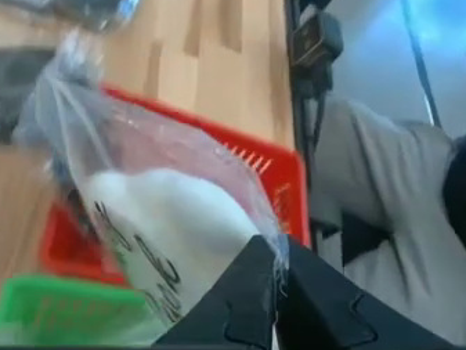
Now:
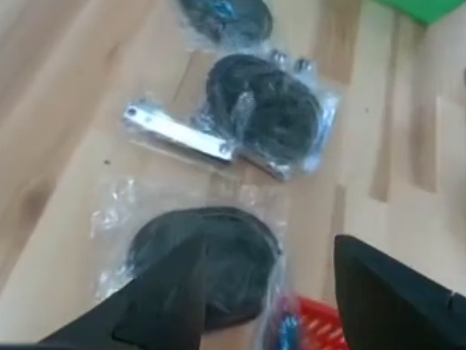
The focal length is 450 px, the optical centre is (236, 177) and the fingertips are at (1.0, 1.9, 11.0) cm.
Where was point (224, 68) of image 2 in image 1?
out of view
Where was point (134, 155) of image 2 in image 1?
out of view
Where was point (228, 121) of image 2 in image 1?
out of view
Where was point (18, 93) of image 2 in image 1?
out of view
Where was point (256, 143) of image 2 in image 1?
out of view
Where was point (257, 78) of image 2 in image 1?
out of view
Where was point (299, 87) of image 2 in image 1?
out of view
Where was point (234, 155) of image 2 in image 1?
[48, 5]
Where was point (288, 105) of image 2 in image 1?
out of view
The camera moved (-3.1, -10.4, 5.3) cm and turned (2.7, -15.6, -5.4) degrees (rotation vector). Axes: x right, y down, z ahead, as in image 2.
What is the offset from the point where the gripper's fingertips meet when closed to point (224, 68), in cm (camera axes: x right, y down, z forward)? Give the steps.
Match in image 1: out of view, so can't triangulate
Depth: about 31.9 cm
Right of the camera = (x - centre x) * depth / focal length = (224 - 236) * 31.9 / 450 = -0.9 cm
Down from the camera = (y - centre y) * depth / focal length = (68 - 177) * 31.9 / 450 = -7.7 cm
From the fingertips = (right, down, depth) - fingertips = (-0.9, -7.7, 31.9) - (1.0, 1.9, 11.0) = (-1.9, -9.6, 20.9) cm
Would the fingertips close on that exact spot? no
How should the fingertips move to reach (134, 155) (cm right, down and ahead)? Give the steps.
Match in image 1: out of view, so can't triangulate
Depth: about 29.4 cm
Right of the camera = (x - centre x) * depth / focal length = (134 - 236) * 29.4 / 450 = -6.7 cm
Down from the camera = (y - centre y) * depth / focal length = (155 - 177) * 29.4 / 450 = -1.4 cm
From the fingertips = (right, down, depth) - fingertips = (-6.7, -1.4, 29.4) - (1.0, 1.9, 11.0) = (-7.7, -3.3, 18.4) cm
Would the fingertips close on that exact spot? no
